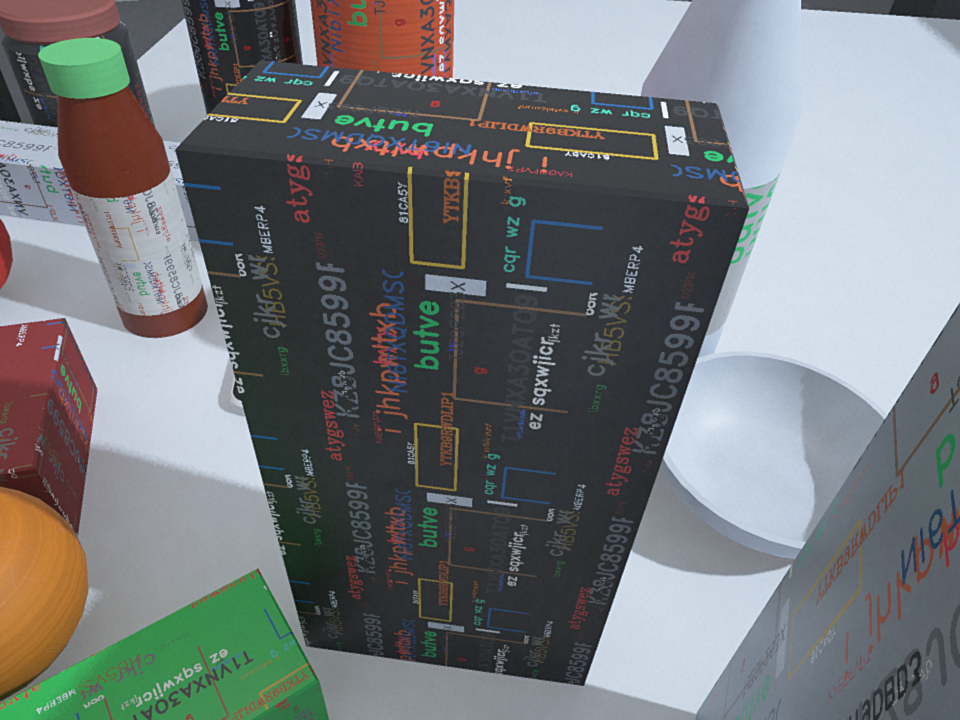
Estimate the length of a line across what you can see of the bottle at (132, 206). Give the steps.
Real size ≈ 13.7 cm
Opposite edges: (70, 40), (179, 332)
Apparent size = √((179 − 70)² + (332 − 40)²) = 312 px
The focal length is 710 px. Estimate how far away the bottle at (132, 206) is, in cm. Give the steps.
Distance from the camera = focal length × real size ÷ apparent size = 710 × 13.7 ÷ 312 = 31.2 cm
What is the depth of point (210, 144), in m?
0.121
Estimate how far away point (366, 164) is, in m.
0.119
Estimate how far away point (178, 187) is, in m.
0.400
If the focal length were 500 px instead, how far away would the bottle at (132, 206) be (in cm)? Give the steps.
Distance from the camera = focal length × real size ÷ apparent size = 500 × 13.7 ÷ 312 = 22.0 cm
